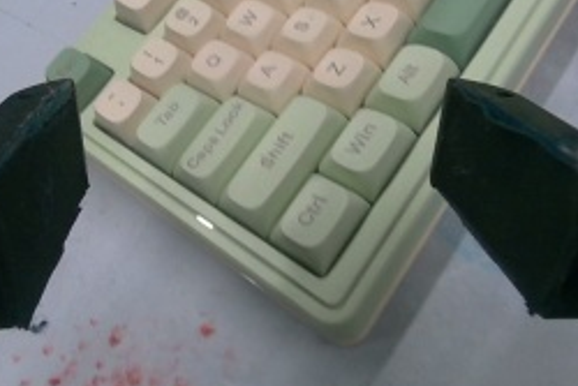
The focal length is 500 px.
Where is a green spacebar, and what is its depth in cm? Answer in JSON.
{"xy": [465, 8], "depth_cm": 14.1}
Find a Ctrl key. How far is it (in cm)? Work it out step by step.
Position in the image: (327, 211)
Opposite edges: (296, 257), (342, 188)
Size in the image = √((342 - 296)² + (257 - 188)²) = 83 px
Physical size ≈ 2.1 cm
Depth = focal length · physical size / size in the image = 500 · 2.1 / 83 = 12.7 cm
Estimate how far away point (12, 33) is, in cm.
26.9
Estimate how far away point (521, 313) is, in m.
0.126
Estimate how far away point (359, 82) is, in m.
0.142
